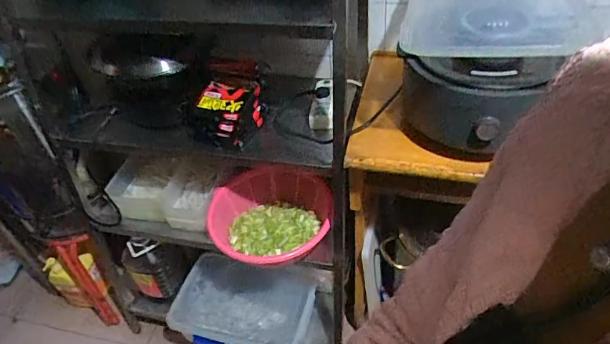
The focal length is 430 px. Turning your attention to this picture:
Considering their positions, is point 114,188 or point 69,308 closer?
point 114,188

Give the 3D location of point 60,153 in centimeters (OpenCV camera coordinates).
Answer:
(-69.2, -5.2, 121.6)

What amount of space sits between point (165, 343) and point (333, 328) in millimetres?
688

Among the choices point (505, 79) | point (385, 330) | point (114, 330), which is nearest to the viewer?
point (385, 330)

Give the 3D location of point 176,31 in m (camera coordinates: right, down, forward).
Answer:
(-0.266, -0.292, 0.891)

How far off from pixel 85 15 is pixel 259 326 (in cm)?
98.5

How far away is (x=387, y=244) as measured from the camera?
4.327 feet

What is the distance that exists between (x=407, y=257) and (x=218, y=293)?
25.13 inches

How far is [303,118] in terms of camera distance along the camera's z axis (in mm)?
1213

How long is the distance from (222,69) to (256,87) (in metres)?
0.09

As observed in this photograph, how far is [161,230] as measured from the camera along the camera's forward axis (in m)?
1.33

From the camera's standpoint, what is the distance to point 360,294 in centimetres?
147.4

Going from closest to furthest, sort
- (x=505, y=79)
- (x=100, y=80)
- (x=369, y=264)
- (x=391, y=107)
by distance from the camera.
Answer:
(x=505, y=79) → (x=391, y=107) → (x=100, y=80) → (x=369, y=264)

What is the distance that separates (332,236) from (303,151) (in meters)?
0.26

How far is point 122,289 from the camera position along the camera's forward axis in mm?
1801

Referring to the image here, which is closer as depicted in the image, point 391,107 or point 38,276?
point 391,107

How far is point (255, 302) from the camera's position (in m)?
1.41

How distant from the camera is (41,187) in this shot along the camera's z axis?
1271mm

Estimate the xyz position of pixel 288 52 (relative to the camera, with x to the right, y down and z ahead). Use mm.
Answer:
(-42, -313, 1130)

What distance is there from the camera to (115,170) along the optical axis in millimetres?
1420

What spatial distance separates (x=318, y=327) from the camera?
4.831 ft

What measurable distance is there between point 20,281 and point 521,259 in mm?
2280
